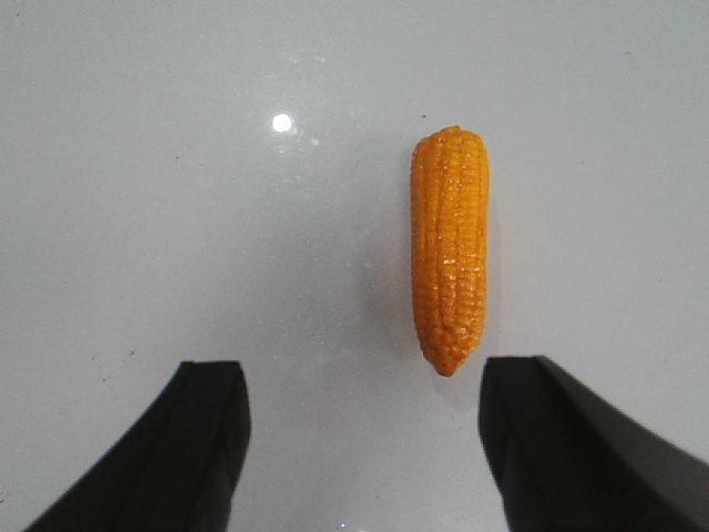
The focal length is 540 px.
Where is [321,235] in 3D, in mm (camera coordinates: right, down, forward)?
(-18, -11, 335)

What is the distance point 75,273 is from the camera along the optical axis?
340mm

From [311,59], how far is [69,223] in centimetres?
19.1

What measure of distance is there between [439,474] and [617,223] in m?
0.18

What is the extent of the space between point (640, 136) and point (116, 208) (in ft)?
1.08

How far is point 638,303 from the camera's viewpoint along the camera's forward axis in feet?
1.01

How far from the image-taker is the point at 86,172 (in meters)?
0.36

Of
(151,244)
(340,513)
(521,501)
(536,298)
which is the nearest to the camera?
(521,501)

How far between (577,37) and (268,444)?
1.047 ft

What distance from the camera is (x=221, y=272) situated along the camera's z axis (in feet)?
1.09

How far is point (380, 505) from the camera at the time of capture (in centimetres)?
28.9

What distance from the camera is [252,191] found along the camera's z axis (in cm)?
34.7

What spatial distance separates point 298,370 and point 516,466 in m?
0.23

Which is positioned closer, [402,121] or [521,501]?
[521,501]

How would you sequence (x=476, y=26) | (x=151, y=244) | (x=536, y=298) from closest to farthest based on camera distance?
(x=536, y=298) < (x=151, y=244) < (x=476, y=26)

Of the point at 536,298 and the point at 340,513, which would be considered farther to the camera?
the point at 536,298

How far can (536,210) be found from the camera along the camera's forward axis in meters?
0.33

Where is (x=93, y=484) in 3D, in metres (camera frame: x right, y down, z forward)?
(-0.036, 0.033, 0.078)

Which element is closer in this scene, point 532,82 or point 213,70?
point 532,82

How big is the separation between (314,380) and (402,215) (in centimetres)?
11.2

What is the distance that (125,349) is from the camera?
324 millimetres

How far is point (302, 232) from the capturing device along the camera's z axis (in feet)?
1.10

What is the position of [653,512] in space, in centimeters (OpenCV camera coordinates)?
(3.8, 3.2, 6.9)
